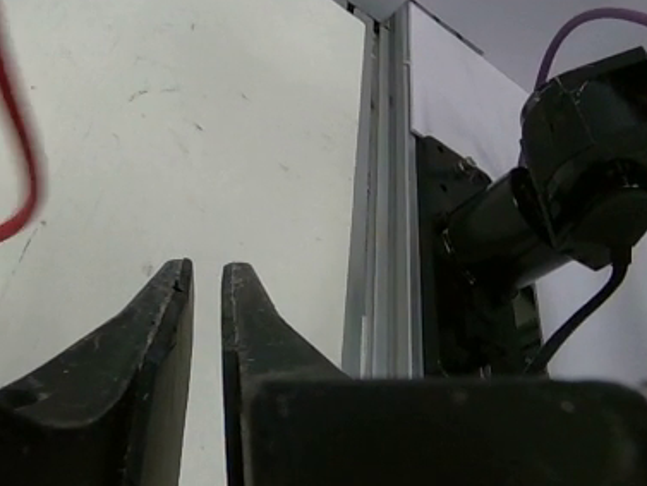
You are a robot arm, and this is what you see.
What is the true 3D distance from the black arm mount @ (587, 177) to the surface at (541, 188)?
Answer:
0.023 meters
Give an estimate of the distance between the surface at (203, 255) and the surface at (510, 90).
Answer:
0.459 meters
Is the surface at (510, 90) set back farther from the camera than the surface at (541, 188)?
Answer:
yes
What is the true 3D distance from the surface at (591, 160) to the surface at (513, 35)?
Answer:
0.350 meters
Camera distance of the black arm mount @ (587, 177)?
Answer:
0.349 meters
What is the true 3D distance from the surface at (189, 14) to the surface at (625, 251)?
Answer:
0.280 meters
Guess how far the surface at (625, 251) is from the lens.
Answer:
0.374 meters
